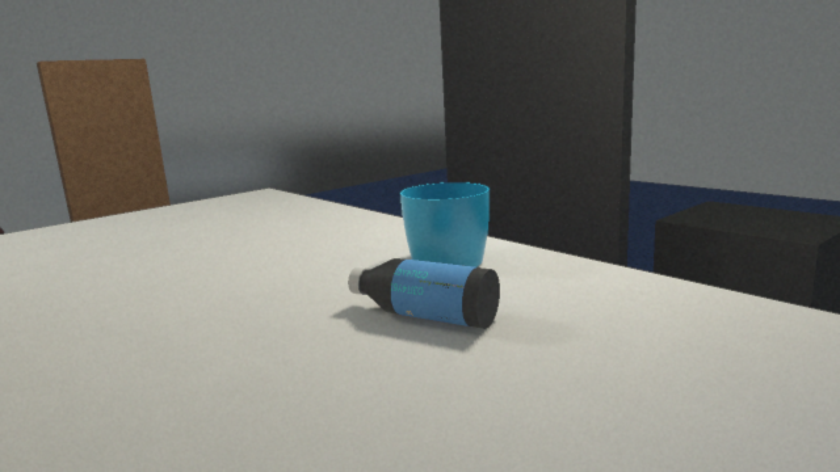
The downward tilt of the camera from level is 15°.
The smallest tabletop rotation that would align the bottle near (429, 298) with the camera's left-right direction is 29°.
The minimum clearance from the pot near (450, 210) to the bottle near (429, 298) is 9.5 centimeters.
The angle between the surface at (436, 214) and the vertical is 2°.
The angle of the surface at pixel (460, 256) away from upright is 11°.
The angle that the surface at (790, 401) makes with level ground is 0°.
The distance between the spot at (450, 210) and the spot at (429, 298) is 17.4 centimeters.
